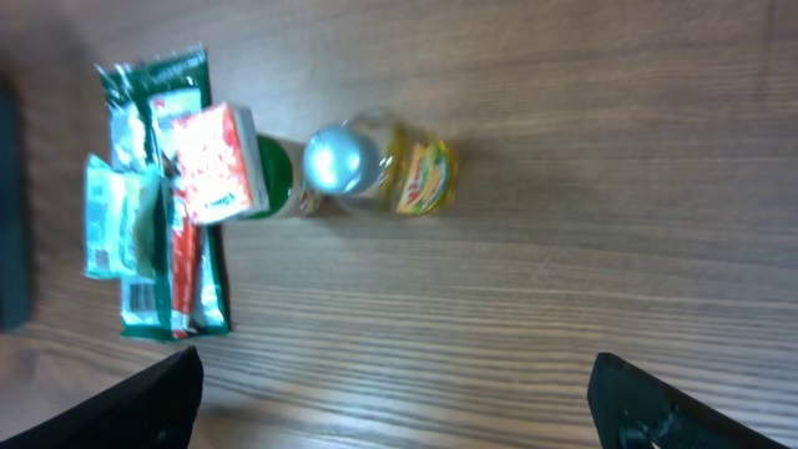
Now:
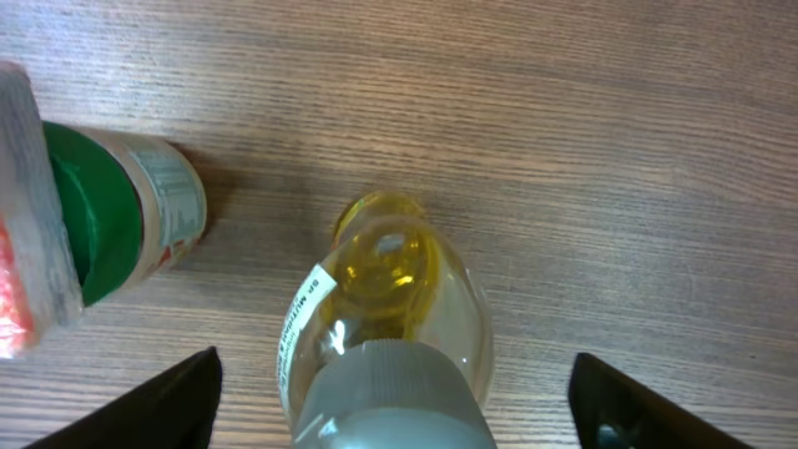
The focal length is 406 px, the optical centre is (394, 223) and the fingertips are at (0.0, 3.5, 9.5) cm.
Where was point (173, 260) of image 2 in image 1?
[310, 202]
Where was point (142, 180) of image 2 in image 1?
[293, 156]
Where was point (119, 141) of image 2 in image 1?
[287, 144]
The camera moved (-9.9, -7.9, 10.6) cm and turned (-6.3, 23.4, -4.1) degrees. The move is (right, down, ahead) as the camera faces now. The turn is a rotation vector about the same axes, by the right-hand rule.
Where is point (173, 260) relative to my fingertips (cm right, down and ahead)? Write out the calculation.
In image 1: (310, 202)
Lens distortion: small
Corrected for the turn = (310, 202) rotated by (6.3, -23.4, 4.1) degrees = (110, 133)
Disparity in y = 133 - 260 = -127 px
Pixels from centre = 133 - 223 = -90 px
Depth = (focal length × move down - pixels from centre × move ahead) / disparity = (406 × (-7.9) - (-90) × 10.6) / (-127) = (-3207.4 - (-954)) / (-127) = -2253.4 / (-127) = 17.7 cm
Right of the camera = (x - centre x) × depth / focal length = (173 - 394) × 17.7 / 406 = -9.6 cm
Down from the camera = (y - centre y) × depth / focal length = (260 - 223) × 17.7 / 406 = 1.6 cm
From the fingertips = (right, down, depth) - fingertips = (-9.6, 1.6, 17.7) - (0.0, 3.5, 9.5) = (-9.6, -1.9, 8.2) cm
Is that point where the fingertips would close? no
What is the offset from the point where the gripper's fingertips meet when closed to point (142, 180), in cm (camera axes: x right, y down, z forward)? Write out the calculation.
In image 1: (293, 156)
Lens distortion: small
Corrected for the turn = (293, 156) rotated by (6.3, -23.4, 4.1) degrees = (86, 72)
Disparity in y = 72 - 180 = -108 px
Pixels from centre = 72 - 223 = -151 px
Depth = (focal length × move down - pixels from centre × move ahead) / disparity = (406 × (-7.9) - (-151) × 10.6) / (-108) = (-3207.4 - (-1600.6)) / (-108) = -1606.8 / (-108) = 14.9 cm
Right of the camera ≈ -9.4 cm
Down from the camera ≈ -1.6 cm
From the fingertips = (right, down, depth) - fingertips = (-9.4, -1.6, 14.9) - (0.0, 3.5, 9.5) = (-9.4, -5.1, 5.4) cm
Is that point where the fingertips would close? no
